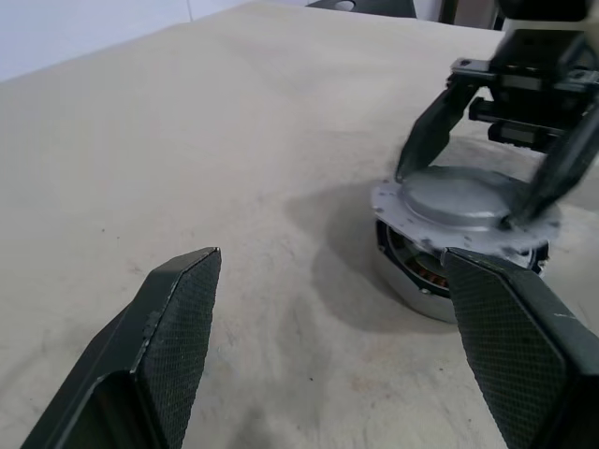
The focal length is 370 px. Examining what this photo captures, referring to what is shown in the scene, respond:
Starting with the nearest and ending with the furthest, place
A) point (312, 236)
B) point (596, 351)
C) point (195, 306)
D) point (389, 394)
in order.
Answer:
point (596, 351)
point (195, 306)
point (389, 394)
point (312, 236)

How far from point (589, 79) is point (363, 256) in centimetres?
13.7

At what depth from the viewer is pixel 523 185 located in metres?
0.186

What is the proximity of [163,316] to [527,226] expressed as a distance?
16.1 cm

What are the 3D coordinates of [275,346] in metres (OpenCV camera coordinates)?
(-0.011, 0.057, 0.174)

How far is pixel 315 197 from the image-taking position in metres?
0.262

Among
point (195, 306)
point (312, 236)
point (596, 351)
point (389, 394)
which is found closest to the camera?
point (596, 351)

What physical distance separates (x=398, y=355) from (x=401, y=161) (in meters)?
0.105

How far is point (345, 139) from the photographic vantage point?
31.9 cm

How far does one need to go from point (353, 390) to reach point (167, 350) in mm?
111

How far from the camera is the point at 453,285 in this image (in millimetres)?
99

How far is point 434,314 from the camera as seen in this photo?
0.585 ft

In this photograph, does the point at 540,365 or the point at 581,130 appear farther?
the point at 581,130

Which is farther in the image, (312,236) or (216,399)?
(312,236)

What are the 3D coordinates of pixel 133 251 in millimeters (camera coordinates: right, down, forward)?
(-104, 15, 231)

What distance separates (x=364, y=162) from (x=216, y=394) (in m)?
0.202

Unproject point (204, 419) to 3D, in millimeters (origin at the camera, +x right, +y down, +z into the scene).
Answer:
(-39, 80, 151)

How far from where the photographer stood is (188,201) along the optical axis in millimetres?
267

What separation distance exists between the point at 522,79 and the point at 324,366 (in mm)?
169

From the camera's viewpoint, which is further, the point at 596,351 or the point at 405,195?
the point at 405,195

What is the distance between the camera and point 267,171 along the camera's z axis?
289 millimetres

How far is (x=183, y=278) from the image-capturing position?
77 mm

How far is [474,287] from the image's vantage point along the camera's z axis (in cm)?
8.6
